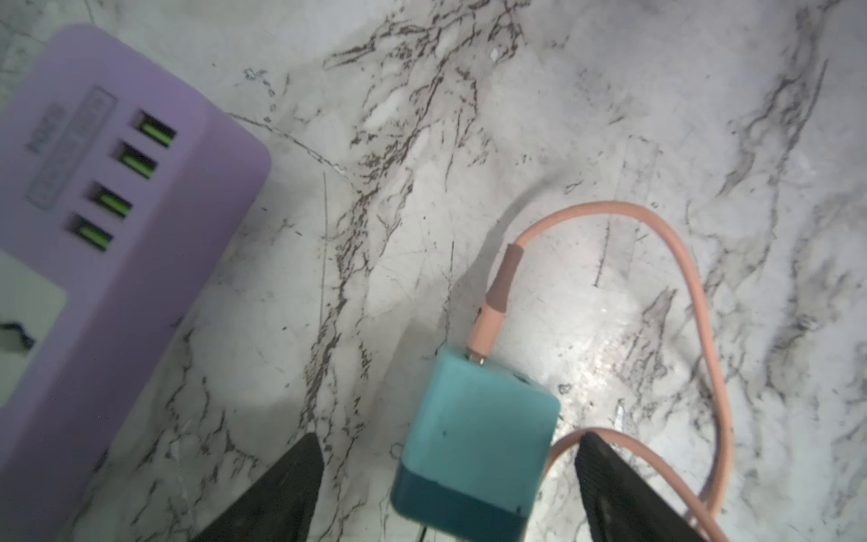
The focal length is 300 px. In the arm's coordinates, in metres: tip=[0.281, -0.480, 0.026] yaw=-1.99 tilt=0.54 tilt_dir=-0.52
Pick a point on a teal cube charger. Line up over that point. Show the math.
Teal cube charger: at (474, 446)
Spot straight below the gripper: (444, 447)
Offset right in the image ≈ 0.008 m
Offset up in the image ≈ 0.005 m
Image right, in the arm's axes = (cos(yaw), sin(yaw)) = (cos(-1.99), sin(-1.99)) = (-0.407, -0.913)
Image up, in the arm's axes = (-sin(yaw), cos(yaw)) = (0.913, -0.407)
Move = offset right × image right + offset up × image up = 0.008 × (-0.407, -0.913) + 0.005 × (0.913, -0.407) = (0.001, -0.009) m
Target = tip + move = (0.281, -0.480) + (0.001, -0.009) = (0.282, -0.489) m
Length of the move = √(0.001² + (-0.009)²) = 0.009 m
Lined up already (within 0.02 m)? 0.009 < 0.02, so yes
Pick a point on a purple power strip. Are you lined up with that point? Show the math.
Purple power strip: at (116, 235)
Spot straight below the gripper: (444, 447)
Offset right in the image ≈ -0.085 m
Offset up in the image ≈ 0.060 m
Image right, in the arm's axes = (cos(yaw), sin(yaw)) = (cos(-1.99), sin(-1.99)) = (-0.407, -0.913)
Image up, in the arm's axes = (-sin(yaw), cos(yaw)) = (0.913, -0.407)
Move = offset right × image right + offset up × image up = -0.085 × (-0.407, -0.913) + 0.060 × (0.913, -0.407) = (0.089, 0.053) m
Target = tip + move = (0.281, -0.480) + (0.089, 0.053) = (0.370, -0.427) m
Length of the move = √(0.089² + 0.053²) = 0.104 m
Lined up (within 0.02 m)? 0.104 ≥ 0.02, so no
